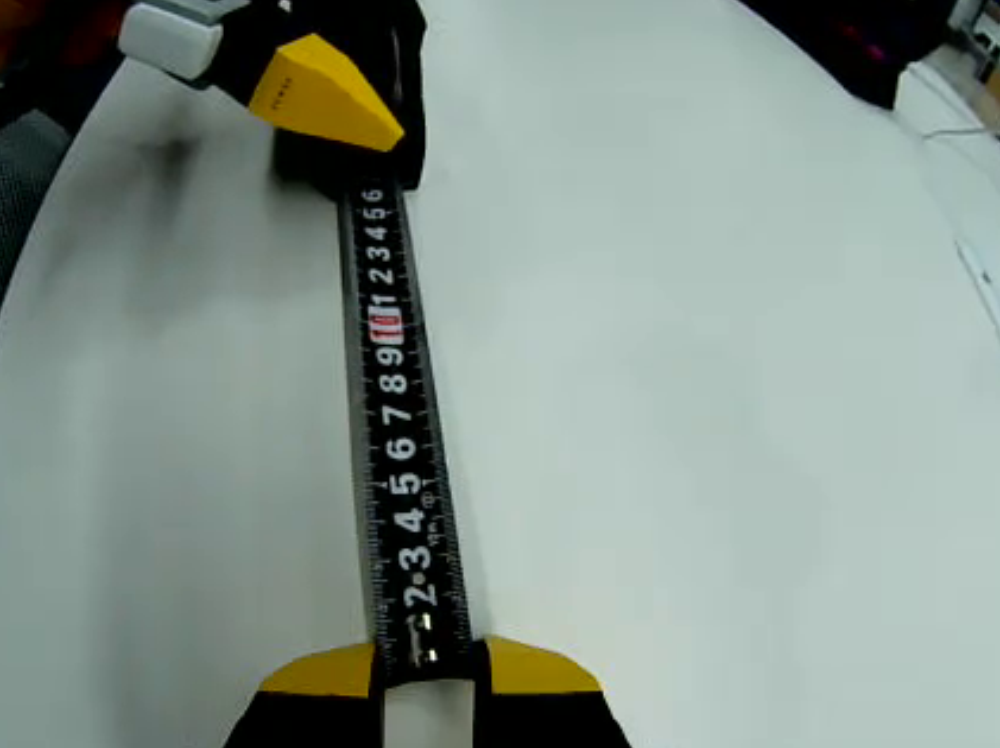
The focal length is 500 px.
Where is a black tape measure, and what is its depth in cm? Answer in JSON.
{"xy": [421, 632], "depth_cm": 10.6}
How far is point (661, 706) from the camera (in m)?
0.111
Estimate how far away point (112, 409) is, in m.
0.157
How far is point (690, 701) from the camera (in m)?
0.111
